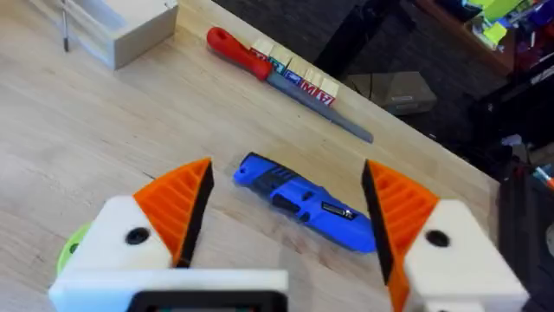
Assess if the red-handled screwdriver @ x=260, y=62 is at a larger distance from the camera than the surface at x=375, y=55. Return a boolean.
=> False
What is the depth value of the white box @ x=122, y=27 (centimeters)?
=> 36.8
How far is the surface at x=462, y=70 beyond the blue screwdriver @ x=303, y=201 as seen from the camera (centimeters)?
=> 230.9
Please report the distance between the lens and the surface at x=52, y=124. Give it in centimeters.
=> 33.6
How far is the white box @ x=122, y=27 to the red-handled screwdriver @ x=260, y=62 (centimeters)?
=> 18.6
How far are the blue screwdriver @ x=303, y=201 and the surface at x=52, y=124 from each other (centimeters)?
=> 28.7
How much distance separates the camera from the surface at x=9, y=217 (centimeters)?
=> 28.6
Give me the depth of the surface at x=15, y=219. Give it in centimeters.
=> 28.7
